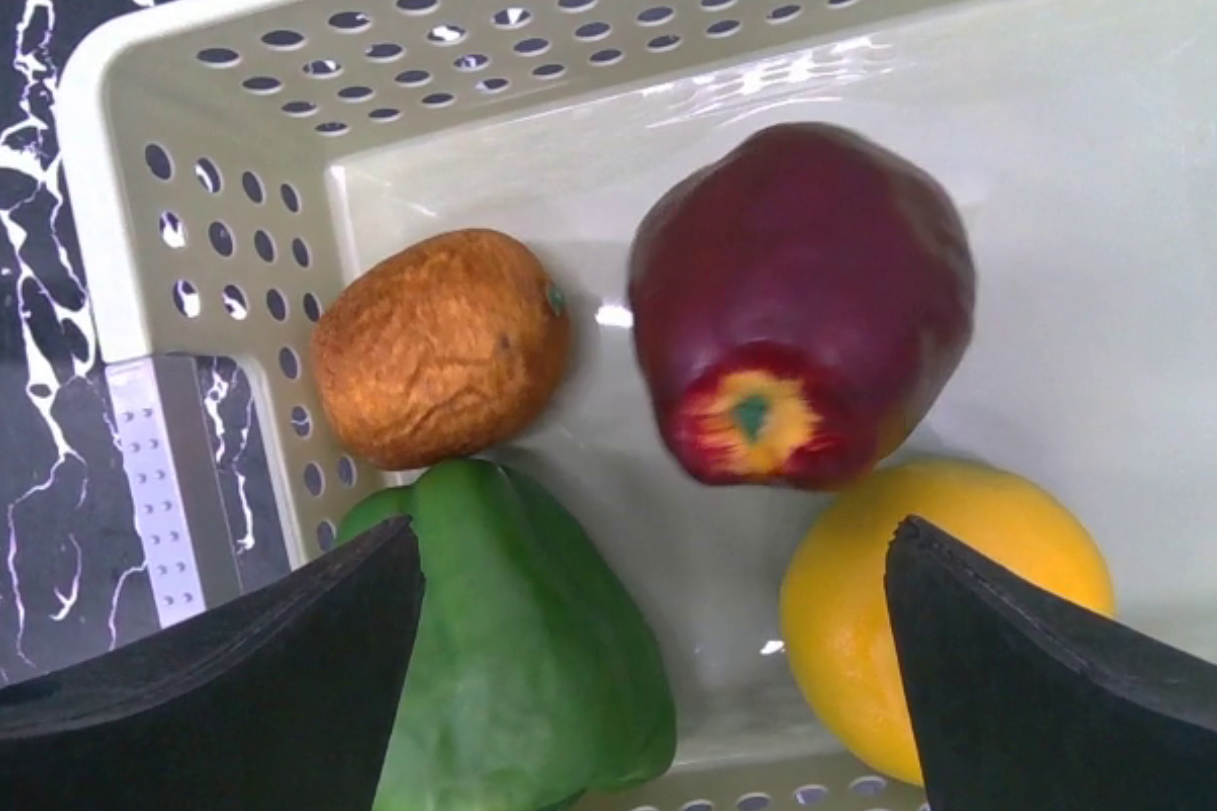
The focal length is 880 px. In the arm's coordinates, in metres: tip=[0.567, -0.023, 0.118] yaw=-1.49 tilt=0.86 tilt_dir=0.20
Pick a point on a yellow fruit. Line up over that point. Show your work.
Yellow fruit: at (991, 510)
Going straight down, the gripper lands at: (695, 480)
Gap right in the image ≈ 0.068 m
Gap up in the image ≈ -0.002 m
Image right, in the arm's axes = (cos(yaw), sin(yaw)) = (cos(-1.49), sin(-1.49)) = (0.081, -0.997)
Image up, in the arm's axes = (-sin(yaw), cos(yaw)) = (0.997, 0.081)
Move = gap right · image right + gap up · image up = 0.068 · (0.081, -0.997) + (-0.002) · (0.997, 0.081) = (0.004, -0.068) m
Goal = tip + move = (0.567, -0.023) + (0.004, -0.068) = (0.571, -0.091) m
Distance to move = √(0.004² + (-0.068)²) = 0.068 m
Lined up to begin with (within 0.02 m)? 0.068 ≥ 0.02, so no
